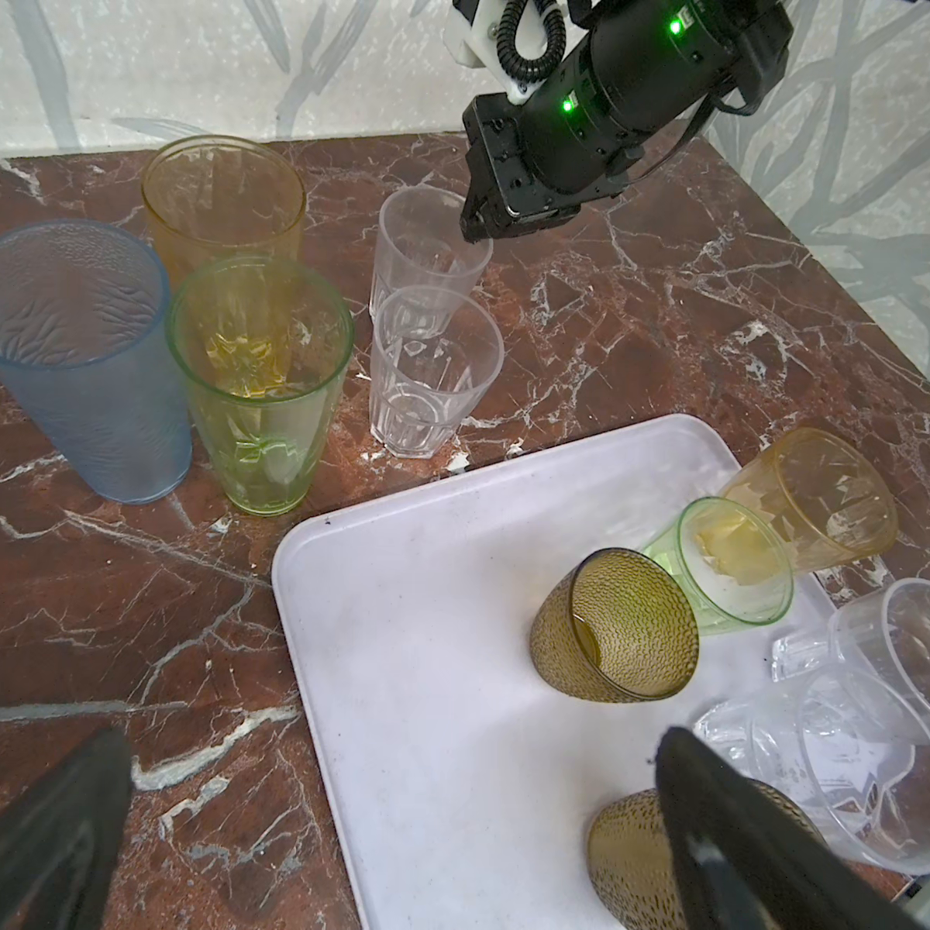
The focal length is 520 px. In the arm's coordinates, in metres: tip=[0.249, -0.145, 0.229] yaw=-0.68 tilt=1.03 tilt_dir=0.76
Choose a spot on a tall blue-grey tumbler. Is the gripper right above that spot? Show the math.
Tall blue-grey tumbler: at (99, 269)
Spot straight below the gripper: (312, 788)
Error right in the image ≈ -0.132 m
Error up in the image ≈ 0.209 m
Image right, in the arm's axes = (cos(yaw), sin(yaw)) = (cos(-0.68), sin(-0.68)) = (0.778, -0.629)
Image up, in the arm's axes = (-sin(yaw), cos(yaw)) = (0.629, 0.778)
Move = error right × image right + error up × image up = -0.132 × (0.778, -0.629) + 0.209 × (0.629, 0.778) = (0.029, 0.246) m
Goal = tip + move = (0.249, -0.145) + (0.029, 0.246) = (0.278, 0.101) m
Distance to move = √(0.029² + 0.246²) = 0.248 m
Lined up (within 0.02 m)? 0.248 ≥ 0.02, so no
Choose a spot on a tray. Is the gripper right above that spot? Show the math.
Tray: at (476, 766)
Spot straight below the gripper: (312, 788)
Error right in the image ≈ 0.091 m
Error up in the image ≈ 0.011 m
Image right, in the arm's axes = (cos(yaw), sin(yaw)) = (cos(-0.68), sin(-0.68)) = (0.778, -0.629)
Image up, in the arm's axes = (-sin(yaw), cos(yaw)) = (0.629, 0.778)
Move = error right × image right + error up × image up = 0.091 × (0.778, -0.629) + 0.011 × (0.629, 0.778) = (0.078, -0.049) m
Goal = tip + move = (0.249, -0.145) + (0.078, -0.049) = (0.327, -0.194) m
Distance to move = √(0.078² + (-0.049)²) = 0.092 m
Lined up (within 0.02 m)? 0.092 ≥ 0.02, so no
